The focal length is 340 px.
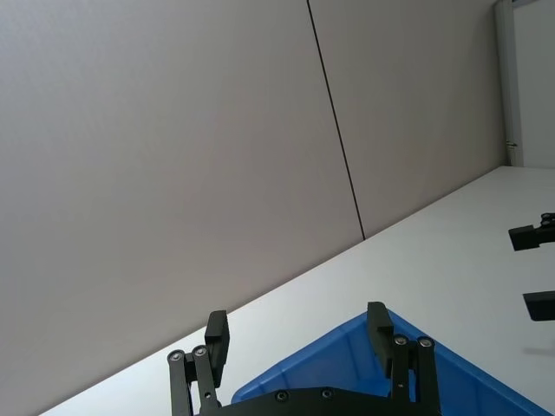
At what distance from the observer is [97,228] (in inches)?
17.98

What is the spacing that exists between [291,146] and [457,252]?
31.2cm

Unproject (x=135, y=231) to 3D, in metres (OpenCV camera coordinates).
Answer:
(-0.201, 0.041, 0.479)

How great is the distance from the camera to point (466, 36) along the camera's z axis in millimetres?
690

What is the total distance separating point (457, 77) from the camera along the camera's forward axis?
69.9 centimetres

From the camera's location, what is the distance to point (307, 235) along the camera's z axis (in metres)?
0.607

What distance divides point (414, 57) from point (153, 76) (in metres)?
0.476

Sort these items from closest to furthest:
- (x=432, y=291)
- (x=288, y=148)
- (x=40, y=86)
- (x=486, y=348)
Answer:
(x=486, y=348) < (x=40, y=86) < (x=432, y=291) < (x=288, y=148)

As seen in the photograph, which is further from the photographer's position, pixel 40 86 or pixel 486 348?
pixel 40 86

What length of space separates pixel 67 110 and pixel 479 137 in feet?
2.578

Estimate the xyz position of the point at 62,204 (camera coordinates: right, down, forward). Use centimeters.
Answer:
(-27.9, 0.3, 43.5)

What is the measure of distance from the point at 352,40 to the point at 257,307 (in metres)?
0.477

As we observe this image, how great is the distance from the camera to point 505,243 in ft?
1.697

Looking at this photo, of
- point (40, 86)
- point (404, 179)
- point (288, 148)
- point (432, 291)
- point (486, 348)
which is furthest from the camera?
point (404, 179)

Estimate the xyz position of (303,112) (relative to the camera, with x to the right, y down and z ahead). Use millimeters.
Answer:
(42, -150, 567)

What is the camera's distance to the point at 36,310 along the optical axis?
437 mm

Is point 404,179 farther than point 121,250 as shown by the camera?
Yes

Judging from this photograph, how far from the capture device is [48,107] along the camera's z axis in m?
0.415

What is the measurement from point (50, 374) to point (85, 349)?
0.049 metres

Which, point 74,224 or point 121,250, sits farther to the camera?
point 121,250

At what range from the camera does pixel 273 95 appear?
540 mm

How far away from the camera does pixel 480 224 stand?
23.12 inches

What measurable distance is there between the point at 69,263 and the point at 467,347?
0.492 meters
